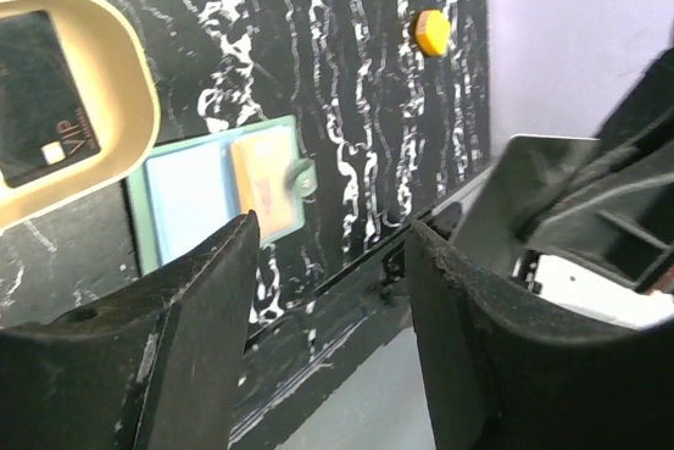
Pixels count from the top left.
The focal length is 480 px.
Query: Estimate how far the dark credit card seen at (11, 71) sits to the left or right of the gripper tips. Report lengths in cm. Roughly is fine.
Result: left 17
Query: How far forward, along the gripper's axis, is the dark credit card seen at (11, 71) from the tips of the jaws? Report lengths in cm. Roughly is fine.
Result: 11
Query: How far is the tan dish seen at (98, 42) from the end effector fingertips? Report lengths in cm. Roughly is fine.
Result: 20
